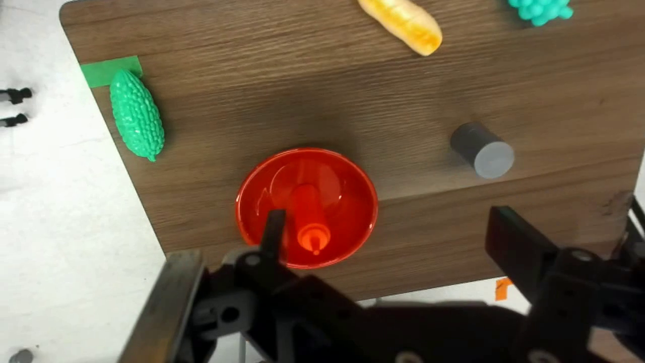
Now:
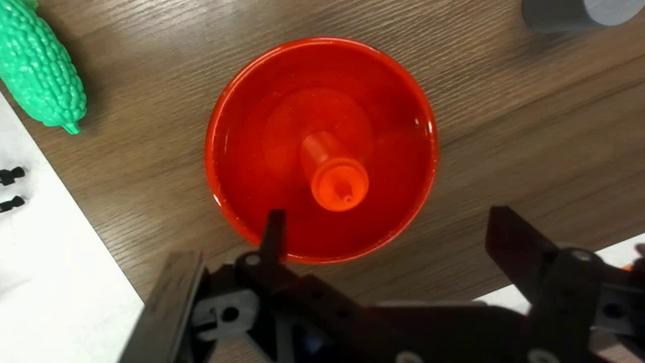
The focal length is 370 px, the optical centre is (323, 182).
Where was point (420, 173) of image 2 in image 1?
[363, 228]
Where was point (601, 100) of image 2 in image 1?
[487, 199]
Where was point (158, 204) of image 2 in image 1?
[192, 206]
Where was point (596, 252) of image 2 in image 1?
[467, 282]
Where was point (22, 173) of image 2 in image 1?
[29, 94]
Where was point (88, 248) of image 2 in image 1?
[80, 171]
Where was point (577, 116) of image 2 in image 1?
[471, 205]
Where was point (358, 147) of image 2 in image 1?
[330, 197]
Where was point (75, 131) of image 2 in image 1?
[153, 160]
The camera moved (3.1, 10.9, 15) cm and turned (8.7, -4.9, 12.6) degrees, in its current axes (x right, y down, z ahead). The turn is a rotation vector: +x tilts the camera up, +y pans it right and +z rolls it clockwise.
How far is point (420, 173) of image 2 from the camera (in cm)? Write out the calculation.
Match in image 1: (363, 228)
Lens distortion: small
With the camera's turn undone = (363, 228) rotated by (-8.7, 4.9, -12.6) degrees = (413, 273)
Parallax in y = 273 - 173 = 100 px
Pixels from centre = 273 - 182 = 91 px
Depth = (focal length × move down - pixels from centre × move ahead) / parallax = (370 × 10.9 - 91 × 15) / 100 = (4033 - 1365) / 100 = 2668 / 100 = 26.7 cm
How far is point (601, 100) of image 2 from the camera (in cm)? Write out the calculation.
Match in image 1: (487, 199)
Lens distortion: small
With the camera's turn undone = (487, 199) rotated by (-8.7, 4.9, -12.6) degrees = (535, 215)
Parallax in y = 215 - 100 = 115 px
Pixels from centre = 215 - 182 = 33 px
Depth = (focal length × move down - pixels from centre × move ahead) / parallax = (370 × 10.9 - 33 × 15) / 115 = (4033 - 495) / 115 = 3538 / 115 = 30.8 cm
